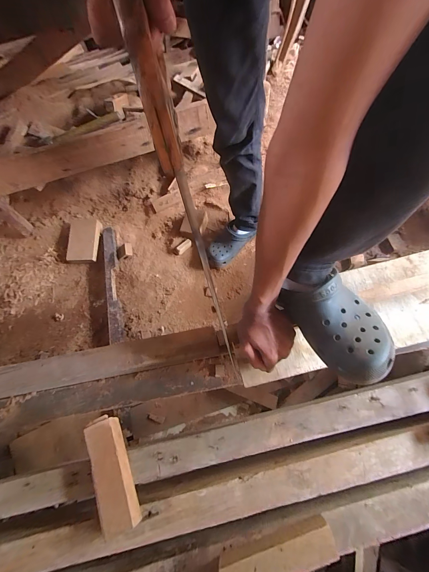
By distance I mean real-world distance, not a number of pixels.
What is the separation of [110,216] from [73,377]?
86.3 cm

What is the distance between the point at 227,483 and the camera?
1.411 feet

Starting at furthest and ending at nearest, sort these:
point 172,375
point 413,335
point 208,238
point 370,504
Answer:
point 208,238 > point 172,375 > point 413,335 > point 370,504

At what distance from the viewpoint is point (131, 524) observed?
0.39 meters

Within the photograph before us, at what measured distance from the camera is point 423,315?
1.637 feet

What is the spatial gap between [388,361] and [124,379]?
0.52 m

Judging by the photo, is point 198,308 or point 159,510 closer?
point 159,510

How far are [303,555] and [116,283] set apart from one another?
947 millimetres

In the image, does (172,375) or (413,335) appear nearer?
(413,335)

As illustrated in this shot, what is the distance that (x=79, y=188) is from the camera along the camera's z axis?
1.27m

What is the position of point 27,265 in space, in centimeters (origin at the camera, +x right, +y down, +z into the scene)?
(-80.8, -9.1, 112.4)

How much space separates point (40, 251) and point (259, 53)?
1100 mm

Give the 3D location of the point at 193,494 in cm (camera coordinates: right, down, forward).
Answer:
(-3.4, 34.1, 42.6)

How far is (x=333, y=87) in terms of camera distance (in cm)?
16.4

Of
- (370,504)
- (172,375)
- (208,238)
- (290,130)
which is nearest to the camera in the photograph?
(290,130)

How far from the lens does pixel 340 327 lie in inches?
15.35

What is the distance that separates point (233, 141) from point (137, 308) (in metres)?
0.67

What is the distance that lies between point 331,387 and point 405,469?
417mm

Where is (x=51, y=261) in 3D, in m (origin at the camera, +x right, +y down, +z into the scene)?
(-0.702, -0.106, 1.119)

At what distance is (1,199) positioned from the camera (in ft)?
3.27

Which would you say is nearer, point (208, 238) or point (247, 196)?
point (247, 196)

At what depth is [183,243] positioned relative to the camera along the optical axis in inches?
41.85

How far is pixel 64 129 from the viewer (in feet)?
3.53
